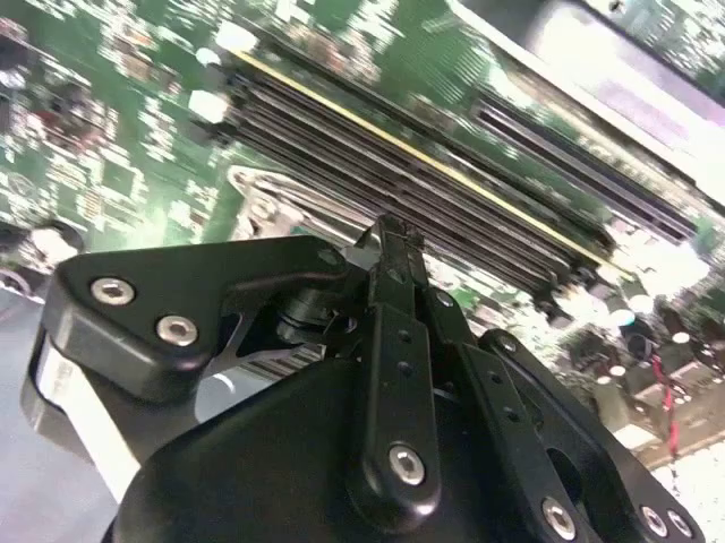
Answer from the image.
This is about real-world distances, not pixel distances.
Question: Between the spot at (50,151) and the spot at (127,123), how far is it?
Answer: Around 4.0 centimeters.

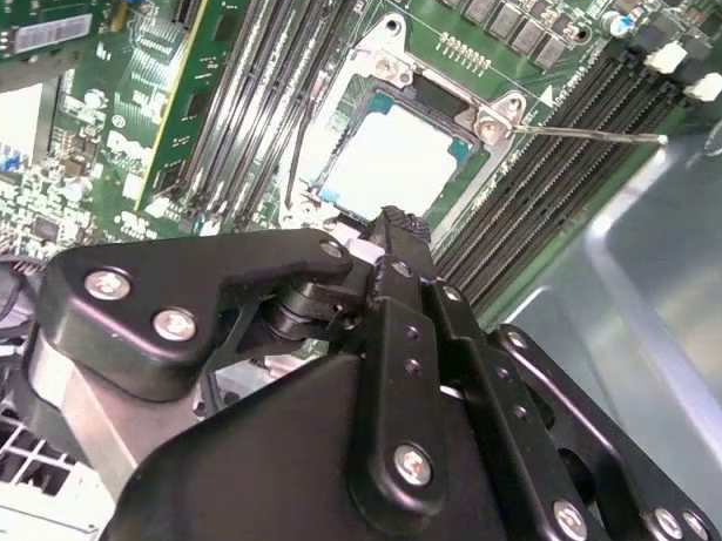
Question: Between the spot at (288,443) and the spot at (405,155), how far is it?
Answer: Around 14.6 centimeters.

